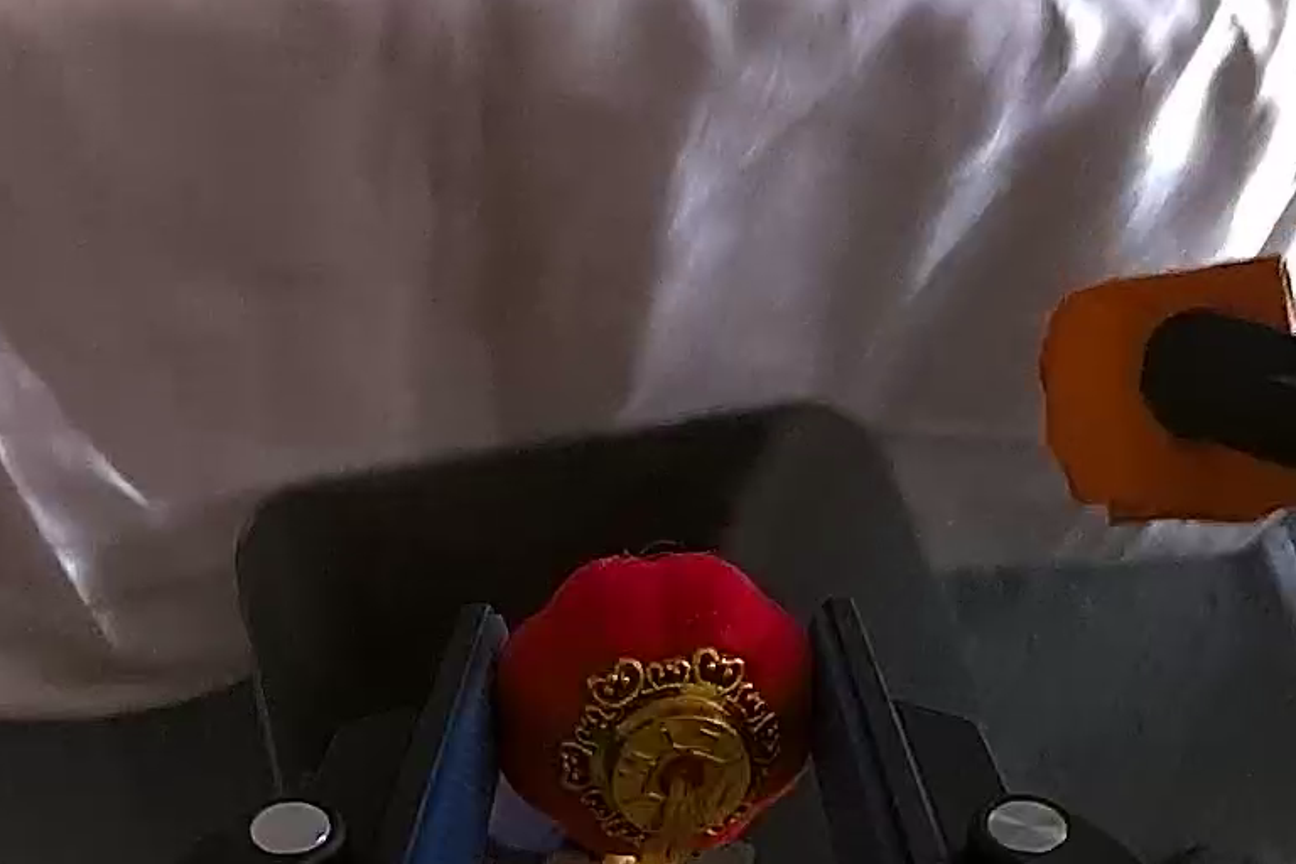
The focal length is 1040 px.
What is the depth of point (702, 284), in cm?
24.9
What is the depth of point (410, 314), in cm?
22.8
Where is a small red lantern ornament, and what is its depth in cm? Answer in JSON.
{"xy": [655, 697], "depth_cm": 10.2}
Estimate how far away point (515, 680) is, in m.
0.107
